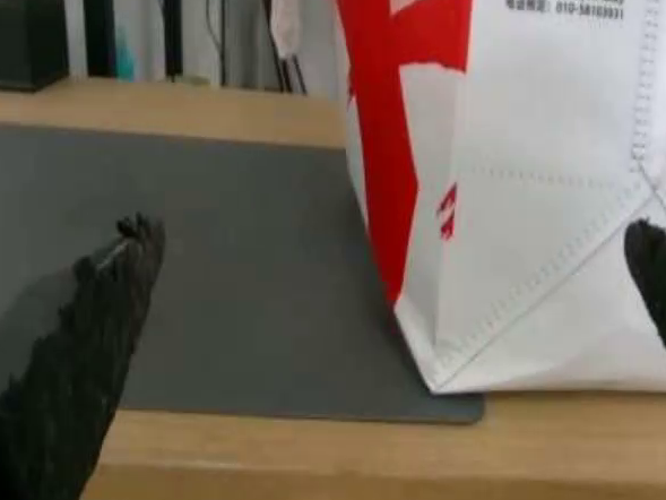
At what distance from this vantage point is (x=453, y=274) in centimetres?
29.1

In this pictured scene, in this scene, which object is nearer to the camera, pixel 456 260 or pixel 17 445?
pixel 17 445

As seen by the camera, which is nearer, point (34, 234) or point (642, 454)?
point (642, 454)

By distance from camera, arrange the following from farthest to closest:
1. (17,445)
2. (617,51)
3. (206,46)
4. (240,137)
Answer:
1. (206,46)
2. (240,137)
3. (617,51)
4. (17,445)

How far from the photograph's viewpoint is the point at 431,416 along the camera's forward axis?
0.304 metres

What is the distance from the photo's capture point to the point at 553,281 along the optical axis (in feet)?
0.946

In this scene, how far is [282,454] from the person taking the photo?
0.285m

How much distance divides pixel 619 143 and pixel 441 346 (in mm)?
119

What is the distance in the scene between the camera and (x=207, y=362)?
0.339 meters

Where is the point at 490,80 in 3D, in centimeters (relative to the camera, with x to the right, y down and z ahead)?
(7.7, -6.2, 26.7)

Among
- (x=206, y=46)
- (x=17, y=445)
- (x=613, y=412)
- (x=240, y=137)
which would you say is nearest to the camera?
(x=17, y=445)

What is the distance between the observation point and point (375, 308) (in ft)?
1.282

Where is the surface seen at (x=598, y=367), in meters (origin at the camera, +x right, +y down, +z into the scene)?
(0.146, 0.048, 0.300)

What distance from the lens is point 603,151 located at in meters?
0.272

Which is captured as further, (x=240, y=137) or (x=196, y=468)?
(x=240, y=137)

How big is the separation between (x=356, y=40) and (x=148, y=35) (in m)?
1.356

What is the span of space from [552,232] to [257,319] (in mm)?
194

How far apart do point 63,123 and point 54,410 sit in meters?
0.654

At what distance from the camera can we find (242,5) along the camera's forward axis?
2347 mm

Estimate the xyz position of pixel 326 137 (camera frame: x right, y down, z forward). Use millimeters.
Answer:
(-8, -109, 715)

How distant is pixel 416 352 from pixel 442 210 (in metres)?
0.063

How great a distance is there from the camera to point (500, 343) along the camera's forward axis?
298mm

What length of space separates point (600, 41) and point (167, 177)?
424 mm
